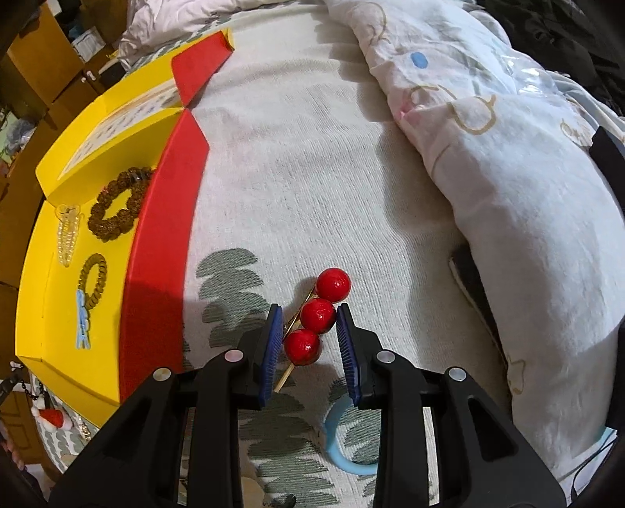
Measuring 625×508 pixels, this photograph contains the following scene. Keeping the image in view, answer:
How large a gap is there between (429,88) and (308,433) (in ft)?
0.83

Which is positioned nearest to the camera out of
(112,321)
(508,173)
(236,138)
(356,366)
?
(356,366)

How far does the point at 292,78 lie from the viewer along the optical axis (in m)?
0.23

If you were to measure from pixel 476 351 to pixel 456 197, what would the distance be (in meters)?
0.11

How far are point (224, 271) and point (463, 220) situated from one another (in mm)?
161

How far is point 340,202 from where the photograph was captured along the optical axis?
171 mm

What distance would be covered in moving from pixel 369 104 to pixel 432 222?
5.14 inches

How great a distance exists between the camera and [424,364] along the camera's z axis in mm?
130

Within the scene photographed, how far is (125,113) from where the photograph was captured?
0.797 ft

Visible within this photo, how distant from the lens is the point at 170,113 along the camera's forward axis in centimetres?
17.3

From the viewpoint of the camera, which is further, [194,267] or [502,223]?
[194,267]

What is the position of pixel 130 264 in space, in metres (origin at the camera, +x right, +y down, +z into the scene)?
(-0.097, 0.007, 0.105)

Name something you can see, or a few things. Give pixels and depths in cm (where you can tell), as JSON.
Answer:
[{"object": "rumpled quilt", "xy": [488, 156], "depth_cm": 10.3}, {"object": "light blue ring", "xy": [344, 441]}, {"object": "box", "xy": [47, 250]}]

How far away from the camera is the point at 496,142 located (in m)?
0.10

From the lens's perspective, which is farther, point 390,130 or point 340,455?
point 390,130

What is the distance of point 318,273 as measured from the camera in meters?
0.15

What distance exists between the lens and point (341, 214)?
0.17 metres

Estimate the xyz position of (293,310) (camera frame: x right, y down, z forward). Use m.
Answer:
(-0.009, 0.036, 0.145)
